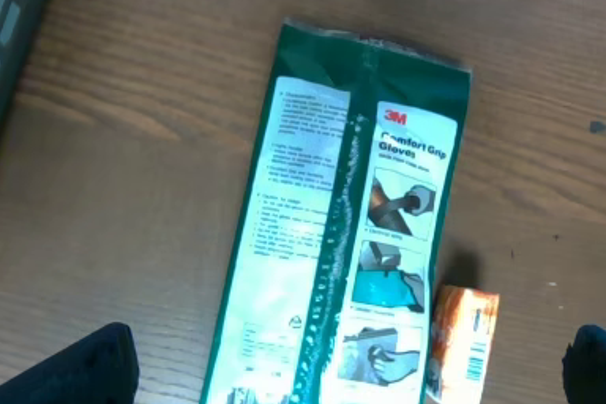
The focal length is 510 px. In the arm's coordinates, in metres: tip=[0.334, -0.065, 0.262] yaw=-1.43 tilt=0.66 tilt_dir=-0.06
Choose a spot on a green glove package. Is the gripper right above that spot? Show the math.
Green glove package: pixel (314, 384)
Spot straight below the gripper: (289, 295)
Offset right in the picture ≈ 0.018 m
Offset up in the picture ≈ -0.053 m
Picture right, in the arm's axes = (cos(yaw), sin(yaw)) = (cos(-1.43), sin(-1.43)) = (0.140, -0.990)
Picture up, in the arm's axes = (-sin(yaw), cos(yaw)) = (0.990, 0.140)
Move = offset right * picture right + offset up * picture up = 0.018 * (0.140, -0.990) + (-0.053) * (0.990, 0.140) = (-0.050, -0.025) m
Goal = tip + move = (0.334, -0.065) + (-0.050, -0.025) = (0.284, -0.090) m
Distance to move = sqrt((-0.050)^2 + (-0.025)^2) = 0.056 m
Lined up (within 0.02 m)? 0.056 >= 0.02, so no
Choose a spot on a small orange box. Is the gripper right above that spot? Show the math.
Small orange box: pixel (464, 319)
Spot straight below the gripper: (289, 295)
Offset right in the picture ≈ 0.110 m
Offset up in the picture ≈ -0.015 m
Picture right, in the arm's axes = (cos(yaw), sin(yaw)) = (cos(-1.43), sin(-1.43)) = (0.140, -0.990)
Picture up, in the arm's axes = (-sin(yaw), cos(yaw)) = (0.990, 0.140)
Move = offset right * picture right + offset up * picture up = 0.110 * (0.140, -0.990) + (-0.015) * (0.990, 0.140) = (0.001, -0.111) m
Goal = tip + move = (0.334, -0.065) + (0.001, -0.111) = (0.335, -0.176) m
Distance to move = sqrt(0.001^2 + (-0.111)^2) = 0.111 m
Lined up (within 0.02 m)? 0.111 >= 0.02, so no
